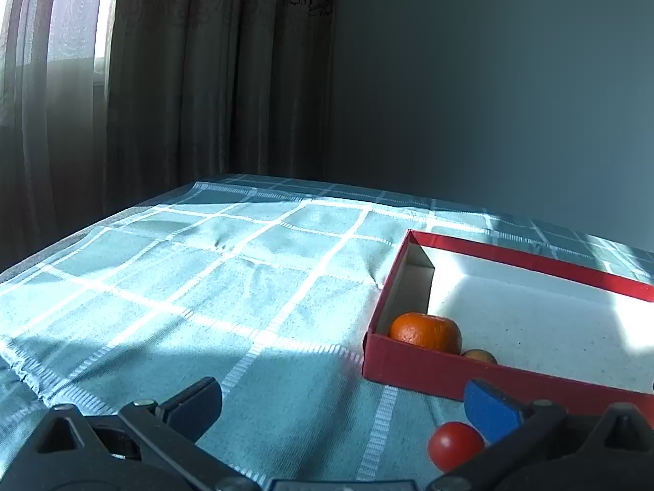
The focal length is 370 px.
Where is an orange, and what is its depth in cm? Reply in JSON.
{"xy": [426, 331], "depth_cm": 20.5}
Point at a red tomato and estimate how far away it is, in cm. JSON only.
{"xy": [454, 444], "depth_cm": 15.5}
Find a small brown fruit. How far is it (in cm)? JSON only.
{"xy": [480, 357], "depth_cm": 20.1}
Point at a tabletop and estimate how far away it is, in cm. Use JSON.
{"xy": [166, 274], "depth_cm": 30.5}
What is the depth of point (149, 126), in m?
0.74
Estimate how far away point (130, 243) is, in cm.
35.5
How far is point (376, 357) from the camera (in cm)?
20.6
